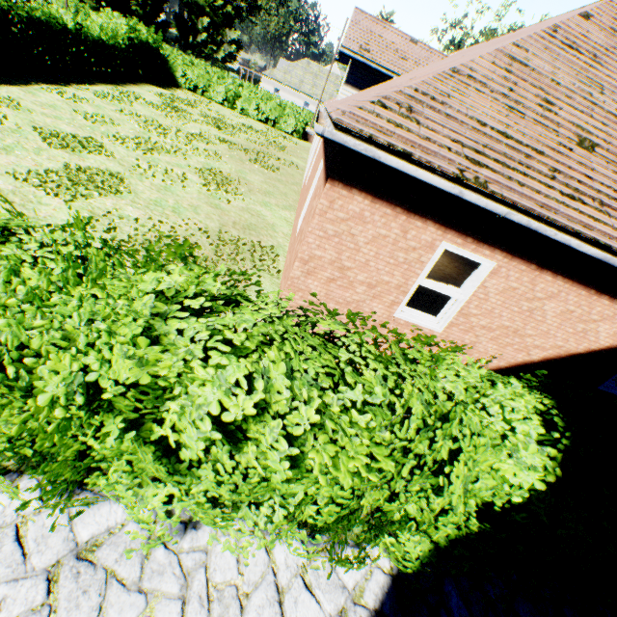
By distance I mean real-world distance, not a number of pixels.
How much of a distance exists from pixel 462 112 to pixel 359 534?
5795mm

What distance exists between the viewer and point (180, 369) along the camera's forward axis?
5.83 ft

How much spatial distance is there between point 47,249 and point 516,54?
7.34 metres

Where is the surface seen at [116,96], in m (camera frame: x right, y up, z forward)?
(-9.74, 10.72, 15.62)

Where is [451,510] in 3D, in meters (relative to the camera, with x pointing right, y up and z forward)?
(1.31, -1.85, 2.82)

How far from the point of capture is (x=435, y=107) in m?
4.41

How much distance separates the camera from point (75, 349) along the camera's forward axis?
1.68m

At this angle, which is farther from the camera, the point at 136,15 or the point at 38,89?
the point at 136,15

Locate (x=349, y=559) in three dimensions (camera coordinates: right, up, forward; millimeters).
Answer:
(406, -2487, 3055)

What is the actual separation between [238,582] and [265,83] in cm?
5874

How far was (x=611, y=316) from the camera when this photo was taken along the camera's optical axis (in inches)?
223

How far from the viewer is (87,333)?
1805 millimetres

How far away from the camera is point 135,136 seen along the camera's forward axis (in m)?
11.8

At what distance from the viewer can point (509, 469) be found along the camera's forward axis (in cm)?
215

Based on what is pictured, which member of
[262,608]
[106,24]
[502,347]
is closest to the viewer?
[262,608]

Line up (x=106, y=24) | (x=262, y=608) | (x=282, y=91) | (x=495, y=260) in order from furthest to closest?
1. (x=282, y=91)
2. (x=106, y=24)
3. (x=495, y=260)
4. (x=262, y=608)

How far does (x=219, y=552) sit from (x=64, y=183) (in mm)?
8134

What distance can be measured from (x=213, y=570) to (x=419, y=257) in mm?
4824

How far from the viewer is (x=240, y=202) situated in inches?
406

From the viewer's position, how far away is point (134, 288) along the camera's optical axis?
2.04 metres

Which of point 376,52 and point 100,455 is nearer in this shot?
point 100,455

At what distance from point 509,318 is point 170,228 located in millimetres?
7499

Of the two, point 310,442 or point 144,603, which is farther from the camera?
point 144,603
